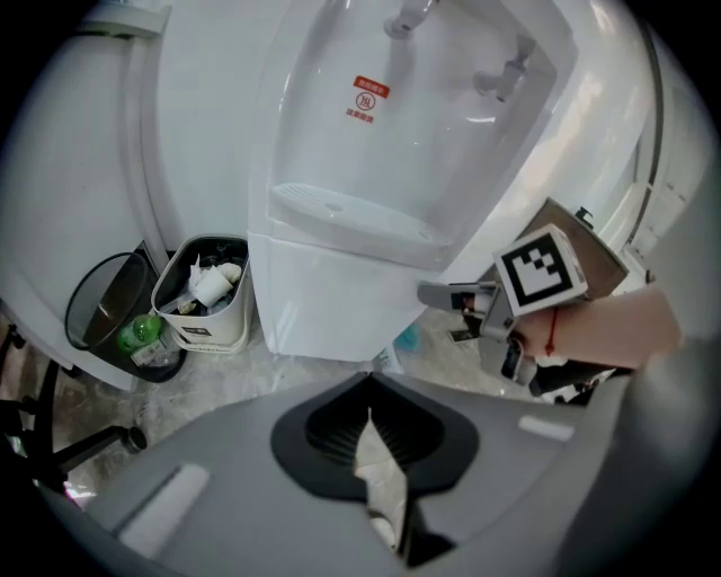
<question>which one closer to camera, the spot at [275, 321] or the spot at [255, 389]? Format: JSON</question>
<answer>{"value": "spot at [275, 321]"}</answer>
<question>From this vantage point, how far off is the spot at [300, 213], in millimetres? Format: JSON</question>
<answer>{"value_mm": 151}</answer>
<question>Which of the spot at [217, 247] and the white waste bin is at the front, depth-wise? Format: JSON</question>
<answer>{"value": "white waste bin"}</answer>
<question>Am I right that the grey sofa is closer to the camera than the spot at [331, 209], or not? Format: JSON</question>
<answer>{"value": null}</answer>
